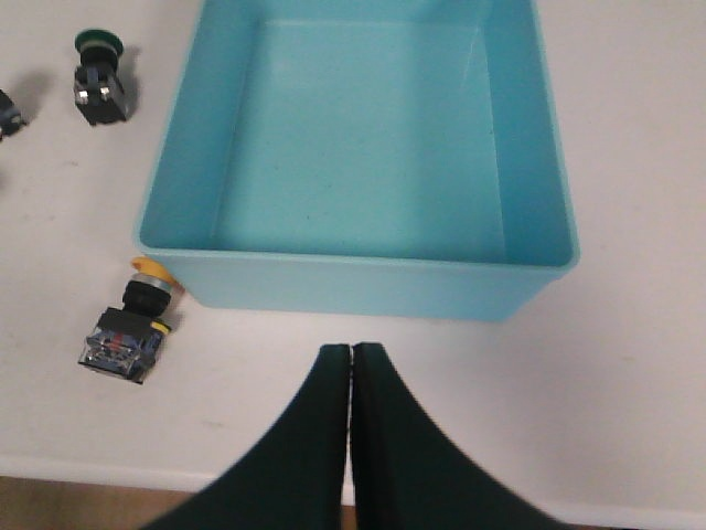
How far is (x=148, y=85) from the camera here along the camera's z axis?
471mm

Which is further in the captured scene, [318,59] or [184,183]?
[318,59]

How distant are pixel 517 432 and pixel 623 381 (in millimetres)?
81

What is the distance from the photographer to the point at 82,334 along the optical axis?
37.2 centimetres

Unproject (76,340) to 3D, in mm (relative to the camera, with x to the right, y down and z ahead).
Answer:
(-184, 60, 370)

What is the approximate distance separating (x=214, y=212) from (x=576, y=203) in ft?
0.915

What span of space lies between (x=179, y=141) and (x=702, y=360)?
370 millimetres

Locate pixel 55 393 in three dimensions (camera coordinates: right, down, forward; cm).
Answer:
(-19.0, 9.1, 35.4)

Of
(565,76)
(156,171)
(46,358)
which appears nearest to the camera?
(156,171)

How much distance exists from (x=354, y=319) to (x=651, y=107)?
32.0 centimetres

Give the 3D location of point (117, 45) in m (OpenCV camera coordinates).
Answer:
(-0.193, -0.172, 0.456)

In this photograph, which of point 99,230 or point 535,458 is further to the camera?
point 99,230

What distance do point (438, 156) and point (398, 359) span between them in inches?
6.81

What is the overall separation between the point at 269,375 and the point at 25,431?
0.505ft

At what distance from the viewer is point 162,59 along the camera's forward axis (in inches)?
19.06

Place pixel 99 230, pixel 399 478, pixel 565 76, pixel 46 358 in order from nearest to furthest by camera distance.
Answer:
pixel 399 478 → pixel 46 358 → pixel 99 230 → pixel 565 76

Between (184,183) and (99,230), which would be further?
(99,230)

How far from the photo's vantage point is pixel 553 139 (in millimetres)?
325

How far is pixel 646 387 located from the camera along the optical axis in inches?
14.15

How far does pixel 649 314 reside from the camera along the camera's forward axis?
0.383 m

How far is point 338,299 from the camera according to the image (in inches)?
13.84

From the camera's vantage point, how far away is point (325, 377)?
0.096m

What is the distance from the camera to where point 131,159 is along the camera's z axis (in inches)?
17.10
